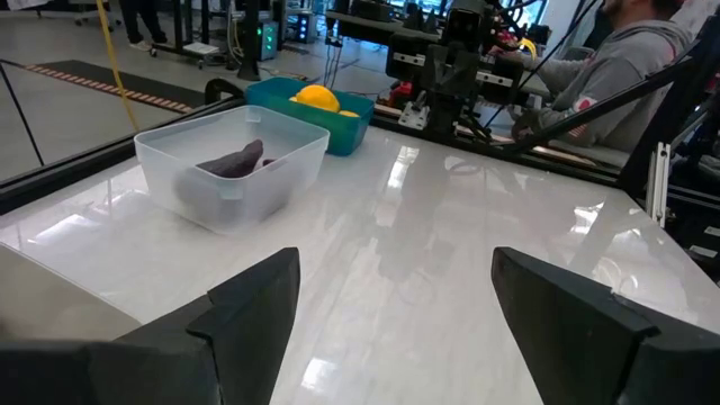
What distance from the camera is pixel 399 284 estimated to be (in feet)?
1.113

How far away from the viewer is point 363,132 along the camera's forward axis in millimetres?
600

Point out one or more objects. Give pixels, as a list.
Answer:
- grey sleeve (641, 68)

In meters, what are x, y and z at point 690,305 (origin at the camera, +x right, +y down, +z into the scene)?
(0.357, 0.109, 0.394)

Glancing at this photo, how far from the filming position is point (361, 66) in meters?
4.738

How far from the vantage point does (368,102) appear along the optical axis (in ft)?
2.041

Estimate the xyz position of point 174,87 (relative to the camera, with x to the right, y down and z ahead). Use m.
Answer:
(-1.687, -1.064, 3.246)

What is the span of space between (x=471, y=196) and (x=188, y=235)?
377 millimetres

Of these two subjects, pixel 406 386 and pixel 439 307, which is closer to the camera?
pixel 406 386

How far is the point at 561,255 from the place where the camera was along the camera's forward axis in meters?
0.433

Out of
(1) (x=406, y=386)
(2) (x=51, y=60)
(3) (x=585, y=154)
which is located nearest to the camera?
(1) (x=406, y=386)

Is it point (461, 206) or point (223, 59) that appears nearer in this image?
point (461, 206)

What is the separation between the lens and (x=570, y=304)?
73 mm

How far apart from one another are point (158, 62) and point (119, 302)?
4.303 meters

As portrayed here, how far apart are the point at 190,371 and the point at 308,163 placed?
1.247ft

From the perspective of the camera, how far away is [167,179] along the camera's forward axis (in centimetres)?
33.7

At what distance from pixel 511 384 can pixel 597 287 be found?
22.8 centimetres

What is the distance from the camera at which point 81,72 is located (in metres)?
3.117
